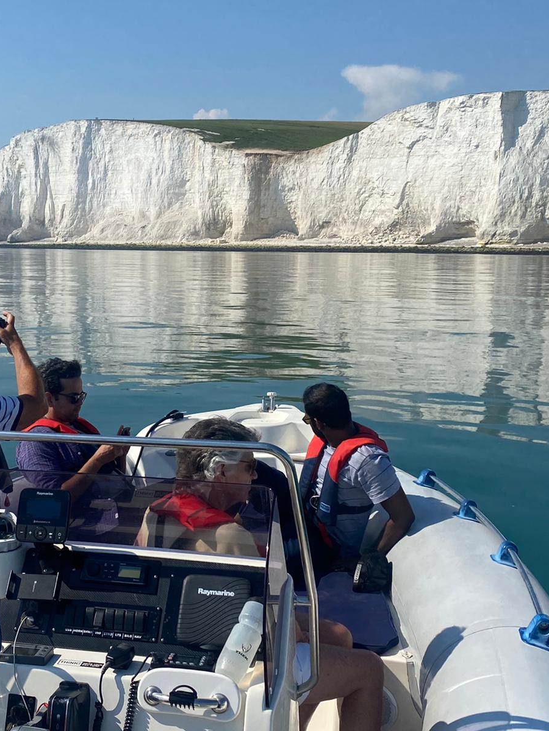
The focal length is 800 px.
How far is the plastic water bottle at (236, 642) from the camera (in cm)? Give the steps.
Opposite edges: (261, 603), (226, 677)
True size ≈ 18.8 cm
Apparent size = √((261 − 226)² + (677 − 603)²) = 82 px
Depth = focal length × true size / apparent size = 800 × 18.8 / 82 = 183.4 cm
